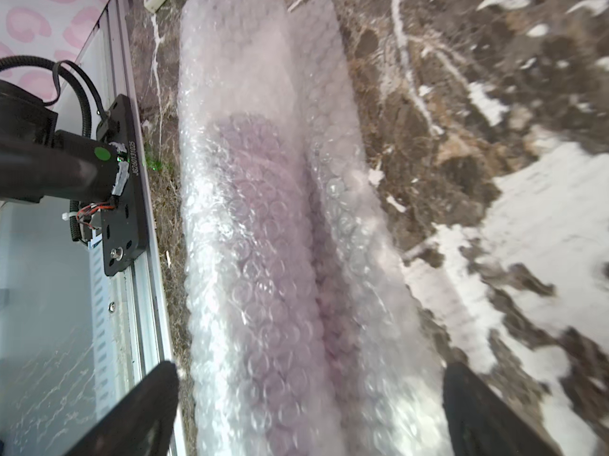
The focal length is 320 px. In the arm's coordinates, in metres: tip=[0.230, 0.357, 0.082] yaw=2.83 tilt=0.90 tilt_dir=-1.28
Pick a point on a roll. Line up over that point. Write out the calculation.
Roll: pixel (275, 282)
Spot straight below the gripper: (398, 342)
Offset right in the image ~ -0.040 m
Offset up in the image ~ 0.027 m
Image right, in the arm's axes = (cos(yaw), sin(yaw)) = (cos(2.83), sin(2.83)) = (-0.952, 0.307)
Image up, in the arm's axes = (-sin(yaw), cos(yaw)) = (-0.307, -0.952)
Move = offset right * image right + offset up * image up = -0.040 * (-0.952, 0.307) + 0.027 * (-0.307, -0.952) = (0.030, -0.038) m
Goal = tip + move = (0.230, 0.357) + (0.030, -0.038) = (0.260, 0.319) m
Distance to move = sqrt(0.030**2 + (-0.038)**2) = 0.048 m
Lined up to begin with (within 0.02 m)? 0.048 >= 0.02, so no
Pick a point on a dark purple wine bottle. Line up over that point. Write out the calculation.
Dark purple wine bottle: pixel (265, 209)
Spot straight below the gripper: (398, 342)
Offset right in the image ~ -0.047 m
Offset up in the image ~ 0.060 m
Image right, in the arm's axes = (cos(yaw), sin(yaw)) = (cos(2.83), sin(2.83)) = (-0.952, 0.307)
Image up, in the arm's axes = (-sin(yaw), cos(yaw)) = (-0.307, -0.952)
Move = offset right * image right + offset up * image up = -0.047 * (-0.952, 0.307) + 0.060 * (-0.307, -0.952) = (0.026, -0.072) m
Goal = tip + move = (0.230, 0.357) + (0.026, -0.072) = (0.256, 0.285) m
Distance to move = sqrt(0.026**2 + (-0.072)**2) = 0.077 m
Lined up to begin with (within 0.02 m)? 0.077 >= 0.02, so no
